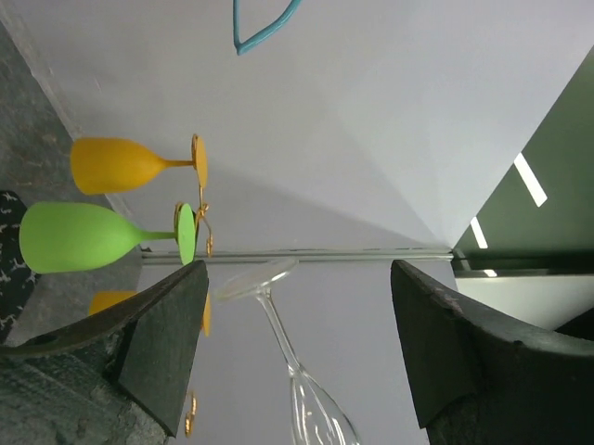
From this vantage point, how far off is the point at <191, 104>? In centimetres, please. Around 65.6 centimetres.
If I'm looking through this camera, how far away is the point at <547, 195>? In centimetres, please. It's about 114.6 centimetres away.
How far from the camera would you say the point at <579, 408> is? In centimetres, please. The point at <579, 408> sits about 5.3 centimetres away.
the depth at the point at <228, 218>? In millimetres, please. It's 950 millimetres away.
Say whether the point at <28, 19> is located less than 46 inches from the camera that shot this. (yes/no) yes
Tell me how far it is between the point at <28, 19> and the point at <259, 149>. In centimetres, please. Approximately 41.4 centimetres.
